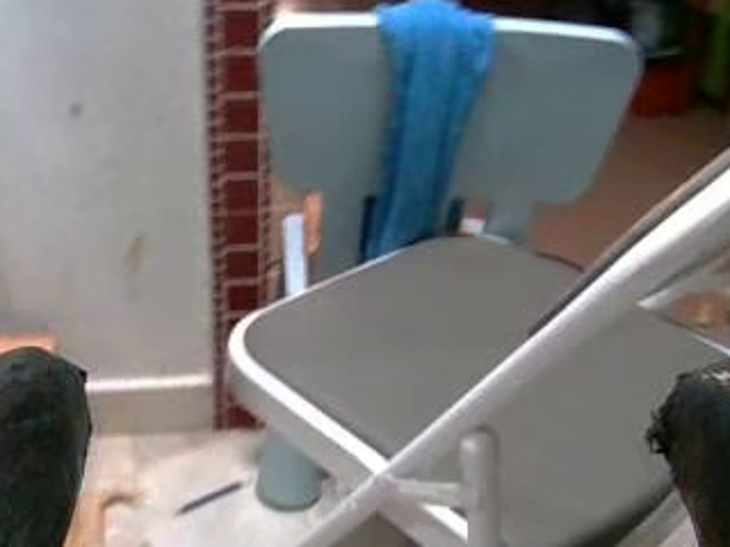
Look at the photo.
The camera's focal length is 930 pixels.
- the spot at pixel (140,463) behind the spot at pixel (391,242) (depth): 26.2cm
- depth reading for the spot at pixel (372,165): 96.8cm
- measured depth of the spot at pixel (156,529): 114.2cm
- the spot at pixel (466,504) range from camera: 59.9cm
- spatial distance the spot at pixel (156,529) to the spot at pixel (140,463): 12.7cm
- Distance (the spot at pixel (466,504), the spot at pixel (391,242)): 42.5cm
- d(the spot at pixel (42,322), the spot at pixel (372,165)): 51.5cm
